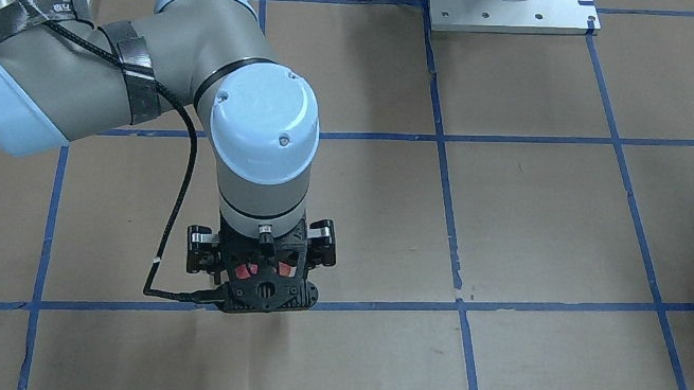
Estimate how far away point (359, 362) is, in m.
0.824
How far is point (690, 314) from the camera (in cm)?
87.0
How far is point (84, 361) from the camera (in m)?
0.811
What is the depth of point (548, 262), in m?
0.900
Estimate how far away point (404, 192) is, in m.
0.939
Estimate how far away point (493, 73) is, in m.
1.042
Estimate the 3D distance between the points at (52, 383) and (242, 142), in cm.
44.7
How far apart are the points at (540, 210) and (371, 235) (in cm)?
22.2
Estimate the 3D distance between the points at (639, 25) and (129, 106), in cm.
84.2
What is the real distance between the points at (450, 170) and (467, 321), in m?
0.205
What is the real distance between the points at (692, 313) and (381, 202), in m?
0.388
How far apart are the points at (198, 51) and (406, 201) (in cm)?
43.9
